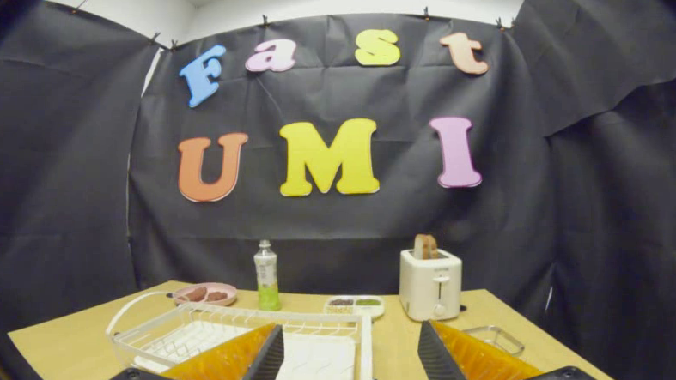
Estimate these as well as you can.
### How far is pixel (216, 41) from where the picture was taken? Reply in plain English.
I'd estimate 103.9cm.

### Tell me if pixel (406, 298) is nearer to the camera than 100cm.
yes

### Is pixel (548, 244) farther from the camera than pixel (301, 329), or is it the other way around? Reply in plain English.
Pixel (548, 244), it's more distant.

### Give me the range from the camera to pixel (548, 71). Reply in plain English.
Roughly 70.2cm from the viewpoint.

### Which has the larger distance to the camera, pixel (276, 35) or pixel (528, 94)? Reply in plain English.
Pixel (276, 35) is the farther one.

